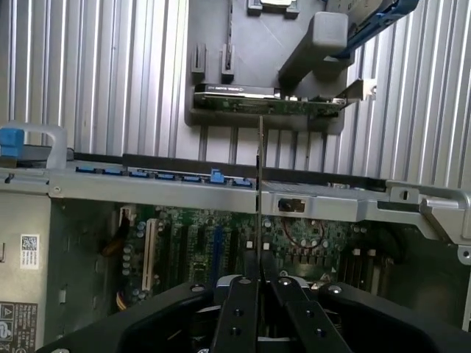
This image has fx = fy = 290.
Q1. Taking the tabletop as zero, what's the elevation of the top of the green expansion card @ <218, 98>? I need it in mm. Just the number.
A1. 79

